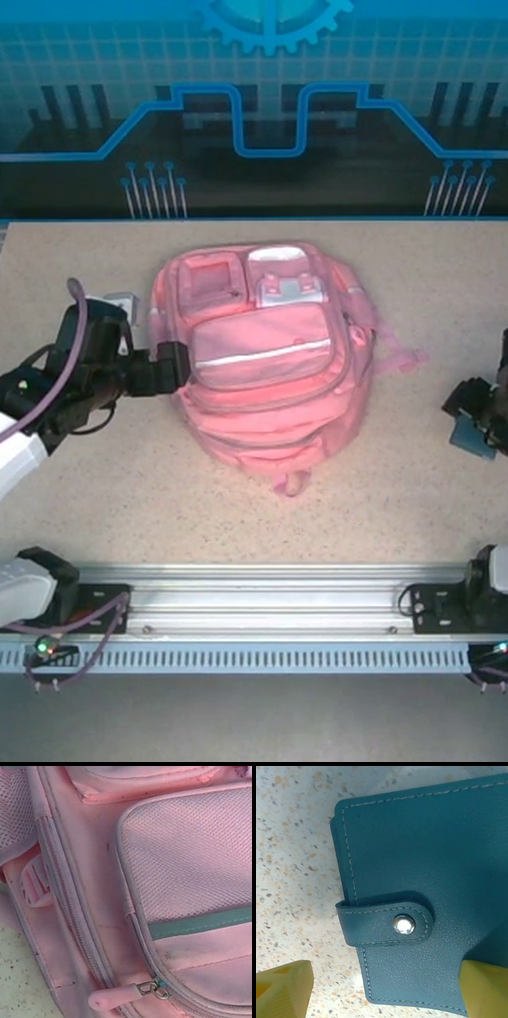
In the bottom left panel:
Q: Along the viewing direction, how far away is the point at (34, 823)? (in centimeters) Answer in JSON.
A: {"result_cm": 26.1}
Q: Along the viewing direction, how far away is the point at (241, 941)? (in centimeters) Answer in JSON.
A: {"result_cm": 21.3}
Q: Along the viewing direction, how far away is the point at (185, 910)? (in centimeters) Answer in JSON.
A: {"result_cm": 21.7}
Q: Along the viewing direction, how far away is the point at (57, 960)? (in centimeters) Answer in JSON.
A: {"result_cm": 24.3}
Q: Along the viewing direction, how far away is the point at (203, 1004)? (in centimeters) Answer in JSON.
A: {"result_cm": 19.4}
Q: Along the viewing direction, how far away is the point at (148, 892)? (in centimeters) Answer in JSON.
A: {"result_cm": 21.7}
